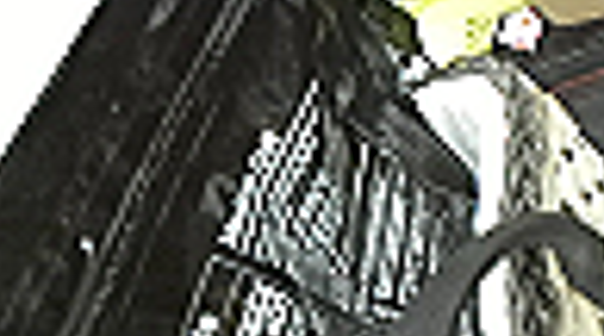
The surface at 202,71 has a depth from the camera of 18.2 cm.
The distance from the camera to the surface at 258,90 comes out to 19.5 cm.
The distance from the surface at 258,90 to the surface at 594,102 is 84.7 cm.
